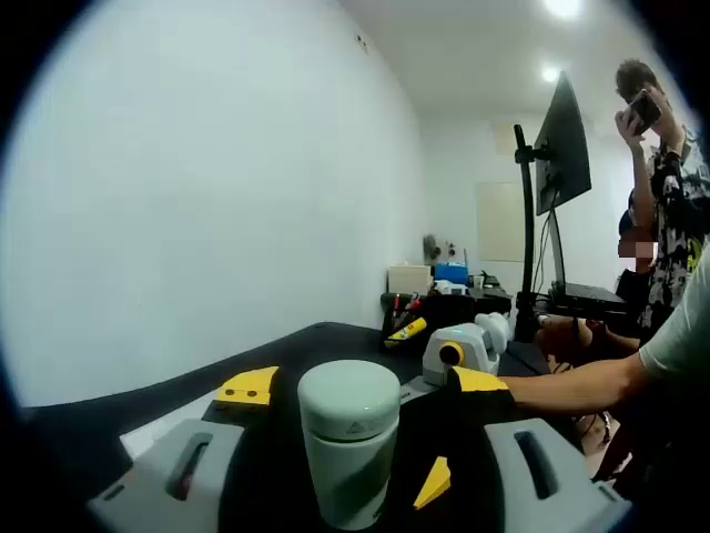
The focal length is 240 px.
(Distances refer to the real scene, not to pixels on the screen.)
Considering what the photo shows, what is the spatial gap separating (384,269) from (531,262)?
2.520 ft

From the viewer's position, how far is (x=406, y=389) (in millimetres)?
226

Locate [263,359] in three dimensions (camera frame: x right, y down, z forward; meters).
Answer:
(-0.216, 0.208, 0.469)

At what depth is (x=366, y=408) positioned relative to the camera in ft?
0.321

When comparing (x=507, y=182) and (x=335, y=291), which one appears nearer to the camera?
(x=335, y=291)

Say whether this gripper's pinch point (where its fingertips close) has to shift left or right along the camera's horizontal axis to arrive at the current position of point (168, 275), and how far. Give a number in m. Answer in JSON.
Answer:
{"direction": "left", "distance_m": 0.361}

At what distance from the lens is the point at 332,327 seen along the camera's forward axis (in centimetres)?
71.9

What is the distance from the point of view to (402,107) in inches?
60.62

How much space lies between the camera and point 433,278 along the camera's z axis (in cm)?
143.5

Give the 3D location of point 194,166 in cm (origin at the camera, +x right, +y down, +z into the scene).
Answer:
(-34.0, -20.6, 36.6)

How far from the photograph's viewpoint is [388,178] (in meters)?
1.287

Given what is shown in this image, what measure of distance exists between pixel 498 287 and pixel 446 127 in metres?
1.656

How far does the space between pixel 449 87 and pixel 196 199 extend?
2182mm

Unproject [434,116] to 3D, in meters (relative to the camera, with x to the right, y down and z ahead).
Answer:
(0.766, -1.545, 1.987)

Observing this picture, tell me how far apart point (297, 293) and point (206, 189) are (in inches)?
15.53

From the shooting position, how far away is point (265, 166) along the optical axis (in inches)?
21.31

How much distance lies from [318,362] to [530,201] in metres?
0.814

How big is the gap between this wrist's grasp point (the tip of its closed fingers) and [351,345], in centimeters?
47.1

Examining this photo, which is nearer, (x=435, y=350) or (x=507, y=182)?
(x=435, y=350)

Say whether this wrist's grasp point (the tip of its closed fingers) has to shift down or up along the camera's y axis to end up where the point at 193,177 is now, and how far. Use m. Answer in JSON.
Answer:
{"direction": "up", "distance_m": 0.232}

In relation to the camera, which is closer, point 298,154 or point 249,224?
point 249,224

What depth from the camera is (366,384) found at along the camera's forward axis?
0.116 meters

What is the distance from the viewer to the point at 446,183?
2.063 m

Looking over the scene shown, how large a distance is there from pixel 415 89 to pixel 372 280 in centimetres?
179.0

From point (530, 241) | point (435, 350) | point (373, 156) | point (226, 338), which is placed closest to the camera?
point (435, 350)

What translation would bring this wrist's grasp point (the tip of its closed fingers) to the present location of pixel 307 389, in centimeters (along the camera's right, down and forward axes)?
(-2.5, 1.5, -1.3)

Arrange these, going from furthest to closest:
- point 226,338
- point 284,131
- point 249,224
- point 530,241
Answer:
point 530,241 > point 284,131 > point 249,224 > point 226,338
